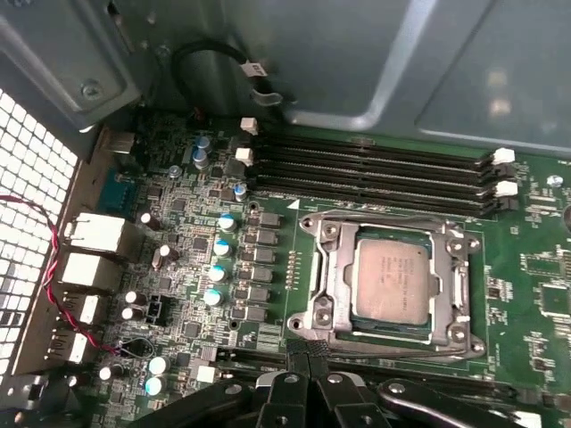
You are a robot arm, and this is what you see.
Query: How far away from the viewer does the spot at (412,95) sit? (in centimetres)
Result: 18.5 centimetres
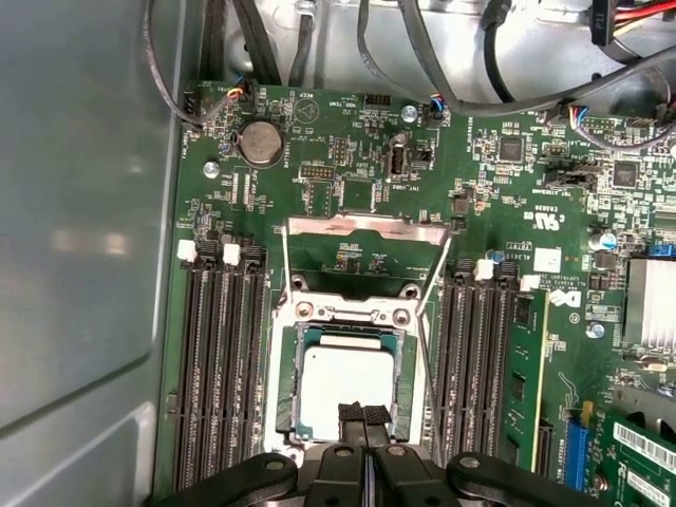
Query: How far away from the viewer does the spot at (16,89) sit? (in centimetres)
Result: 10.4 centimetres
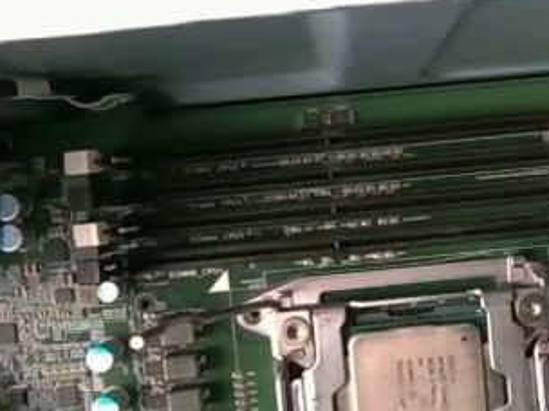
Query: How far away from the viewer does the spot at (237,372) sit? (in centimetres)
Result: 21.9 centimetres
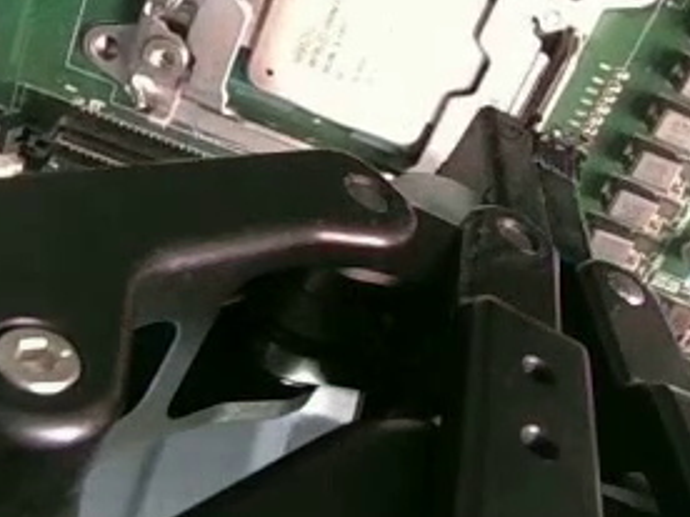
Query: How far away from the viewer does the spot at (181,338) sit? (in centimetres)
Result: 9.6 centimetres
